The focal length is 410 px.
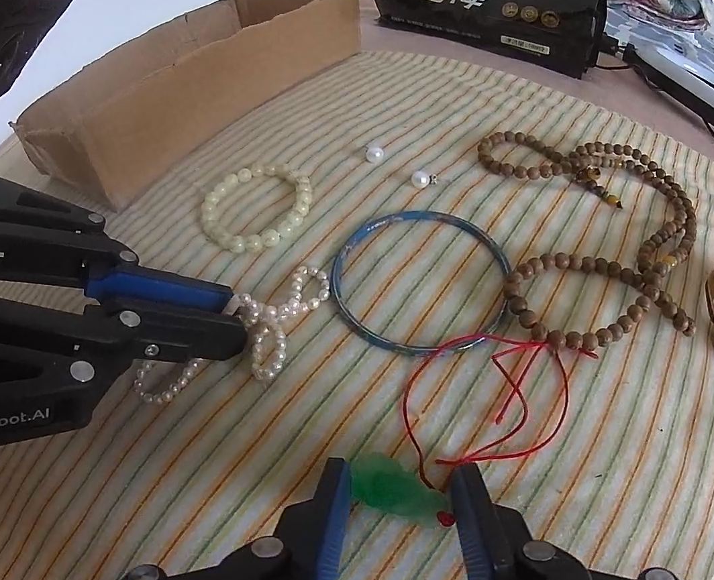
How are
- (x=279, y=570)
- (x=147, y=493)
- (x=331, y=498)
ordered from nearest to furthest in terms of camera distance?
(x=279, y=570)
(x=331, y=498)
(x=147, y=493)

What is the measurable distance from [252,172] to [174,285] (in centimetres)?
9.5

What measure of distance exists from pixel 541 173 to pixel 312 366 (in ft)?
0.474

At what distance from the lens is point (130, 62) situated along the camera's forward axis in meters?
0.301

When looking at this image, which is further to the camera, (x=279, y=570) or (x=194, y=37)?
(x=194, y=37)

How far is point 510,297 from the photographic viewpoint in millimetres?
145

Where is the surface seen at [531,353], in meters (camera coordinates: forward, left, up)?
(0.136, -0.062, -0.021)

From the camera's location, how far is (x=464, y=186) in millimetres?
192

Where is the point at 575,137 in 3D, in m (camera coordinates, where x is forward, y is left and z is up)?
(0.224, -0.133, 0.103)

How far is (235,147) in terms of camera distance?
9.28 inches

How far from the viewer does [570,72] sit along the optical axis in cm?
31.0

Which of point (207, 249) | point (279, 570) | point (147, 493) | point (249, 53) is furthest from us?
point (249, 53)

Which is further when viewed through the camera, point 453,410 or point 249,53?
point 249,53

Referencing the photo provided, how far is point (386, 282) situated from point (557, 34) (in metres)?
0.312

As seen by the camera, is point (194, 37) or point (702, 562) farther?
point (194, 37)

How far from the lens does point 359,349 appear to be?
14.4 cm

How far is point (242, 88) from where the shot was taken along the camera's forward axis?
0.243 metres

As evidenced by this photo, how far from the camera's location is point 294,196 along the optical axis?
0.659 ft

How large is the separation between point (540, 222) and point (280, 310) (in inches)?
4.74

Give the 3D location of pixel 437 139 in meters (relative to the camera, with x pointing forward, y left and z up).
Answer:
(0.223, -0.044, 0.087)

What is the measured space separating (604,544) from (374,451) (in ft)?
0.266

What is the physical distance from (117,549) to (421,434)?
4.52 inches

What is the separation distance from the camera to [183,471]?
120mm
